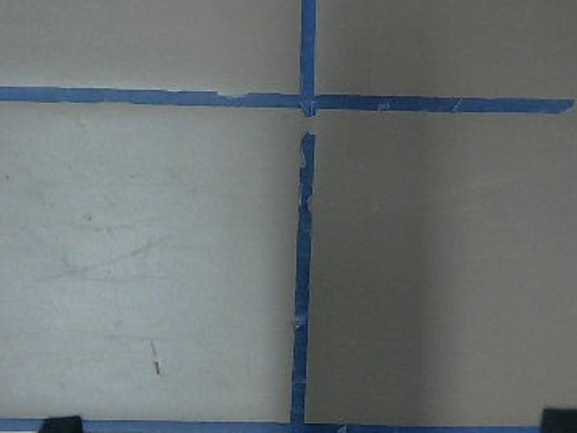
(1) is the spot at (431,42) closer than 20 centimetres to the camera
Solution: No.
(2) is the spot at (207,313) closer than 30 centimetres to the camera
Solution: No.
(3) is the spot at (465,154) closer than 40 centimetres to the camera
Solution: No.
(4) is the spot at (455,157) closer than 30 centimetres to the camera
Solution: No.
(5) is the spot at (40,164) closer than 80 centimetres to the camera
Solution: Yes.
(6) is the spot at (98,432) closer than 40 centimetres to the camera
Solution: No.
